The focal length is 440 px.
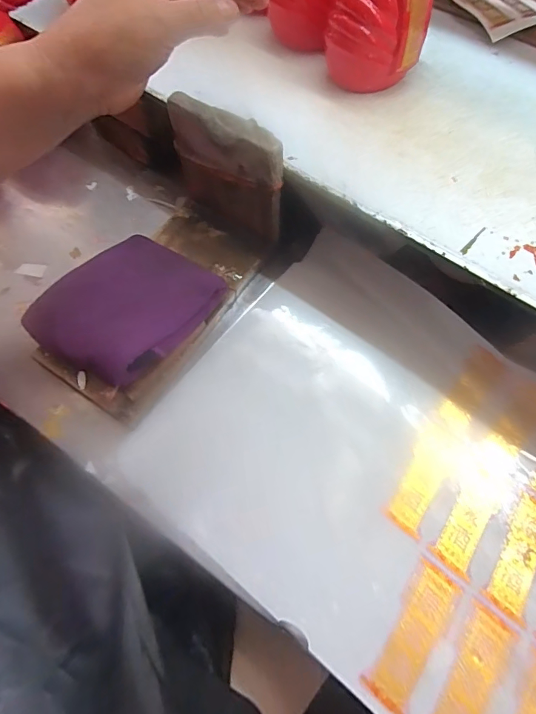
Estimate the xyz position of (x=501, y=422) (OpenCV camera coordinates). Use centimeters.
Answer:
(22.4, 5.6, 42.0)

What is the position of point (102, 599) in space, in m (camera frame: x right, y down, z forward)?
(-0.083, 0.118, 0.271)

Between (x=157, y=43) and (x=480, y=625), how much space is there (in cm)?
47.8

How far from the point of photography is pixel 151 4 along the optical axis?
0.242 m

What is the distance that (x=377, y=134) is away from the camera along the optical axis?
39.5cm

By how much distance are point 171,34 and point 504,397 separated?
1.330 feet

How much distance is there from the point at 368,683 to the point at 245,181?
413 mm

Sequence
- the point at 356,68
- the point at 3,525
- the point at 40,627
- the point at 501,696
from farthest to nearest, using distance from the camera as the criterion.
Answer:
1. the point at 356,68
2. the point at 501,696
3. the point at 3,525
4. the point at 40,627

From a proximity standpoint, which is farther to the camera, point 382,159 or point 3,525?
point 382,159

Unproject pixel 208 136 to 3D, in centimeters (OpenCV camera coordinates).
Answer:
(-5.6, -21.0, 38.6)

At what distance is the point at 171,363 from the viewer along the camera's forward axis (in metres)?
0.425

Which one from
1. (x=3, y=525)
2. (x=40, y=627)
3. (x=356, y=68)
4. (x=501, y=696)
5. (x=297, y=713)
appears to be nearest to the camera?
(x=40, y=627)

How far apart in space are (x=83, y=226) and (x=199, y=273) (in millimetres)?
178

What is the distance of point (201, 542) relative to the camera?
1.289 feet

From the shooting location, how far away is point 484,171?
378 millimetres

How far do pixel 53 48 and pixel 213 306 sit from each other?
0.781 ft

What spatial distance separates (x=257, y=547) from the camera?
39.3 centimetres

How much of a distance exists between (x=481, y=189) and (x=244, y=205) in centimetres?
23.6

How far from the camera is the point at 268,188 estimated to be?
390 mm

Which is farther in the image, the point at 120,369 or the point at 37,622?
the point at 120,369

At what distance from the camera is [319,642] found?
37.5cm

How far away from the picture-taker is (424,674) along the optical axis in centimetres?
36.4
